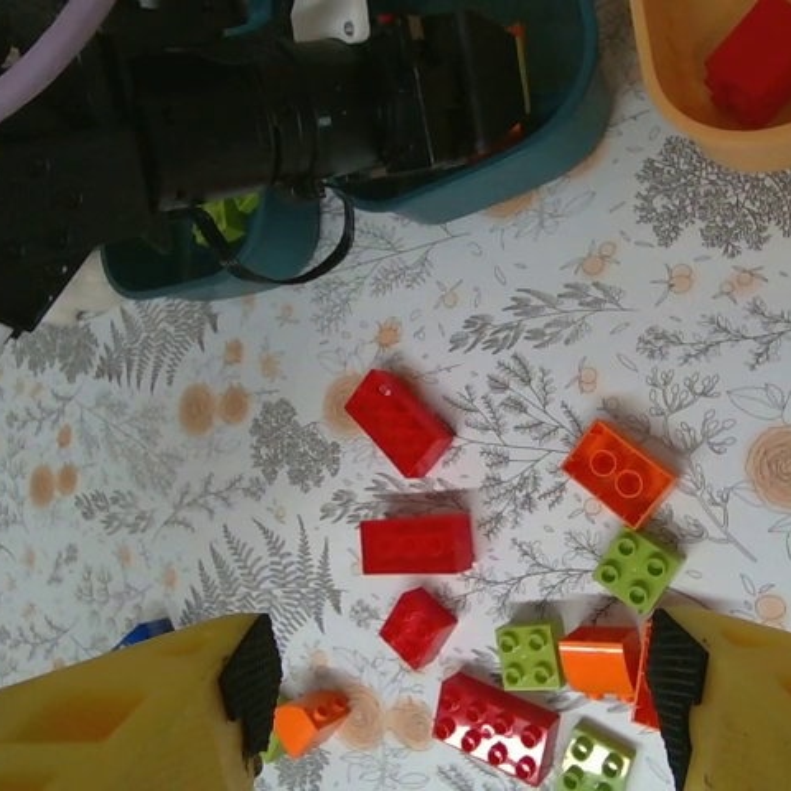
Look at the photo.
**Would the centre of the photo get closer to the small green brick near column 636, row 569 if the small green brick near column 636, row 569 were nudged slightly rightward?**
no

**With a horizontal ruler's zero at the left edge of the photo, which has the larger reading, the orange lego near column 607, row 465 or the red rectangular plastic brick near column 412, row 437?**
the orange lego

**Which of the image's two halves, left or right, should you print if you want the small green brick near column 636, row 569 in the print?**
right

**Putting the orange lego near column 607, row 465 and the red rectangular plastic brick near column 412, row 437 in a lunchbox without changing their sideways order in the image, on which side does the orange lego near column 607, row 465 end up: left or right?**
right

